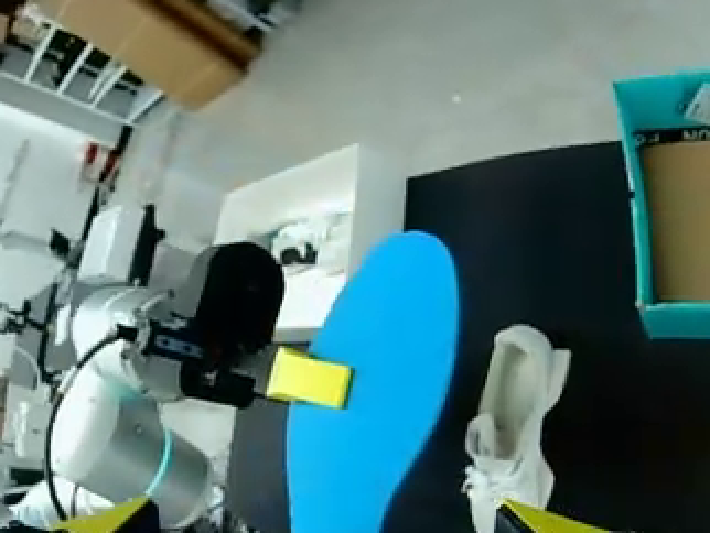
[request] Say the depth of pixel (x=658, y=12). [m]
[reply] About 1.350 m.
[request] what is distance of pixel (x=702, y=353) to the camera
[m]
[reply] 0.458 m.
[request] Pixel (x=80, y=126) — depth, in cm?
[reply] It's 429.1 cm away.
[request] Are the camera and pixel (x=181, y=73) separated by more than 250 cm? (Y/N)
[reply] Y
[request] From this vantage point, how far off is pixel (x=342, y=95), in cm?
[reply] About 239.6 cm from the camera.
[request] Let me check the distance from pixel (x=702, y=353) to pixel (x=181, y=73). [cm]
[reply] They're about 374.8 cm apart.
